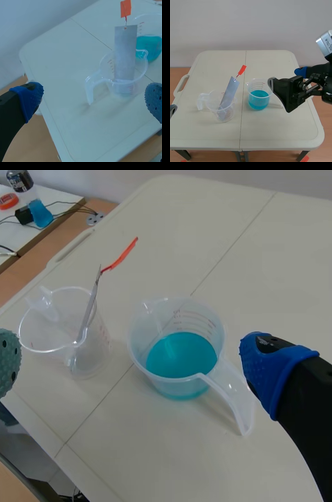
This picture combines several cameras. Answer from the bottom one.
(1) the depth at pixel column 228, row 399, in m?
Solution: 0.23
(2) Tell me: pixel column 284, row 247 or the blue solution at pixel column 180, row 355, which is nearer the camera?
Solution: blue solution at pixel column 180, row 355
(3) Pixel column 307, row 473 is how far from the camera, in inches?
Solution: 10
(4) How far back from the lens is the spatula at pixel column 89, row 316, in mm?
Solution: 281
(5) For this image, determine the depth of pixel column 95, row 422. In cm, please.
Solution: 32
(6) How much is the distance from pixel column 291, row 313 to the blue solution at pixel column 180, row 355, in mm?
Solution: 164
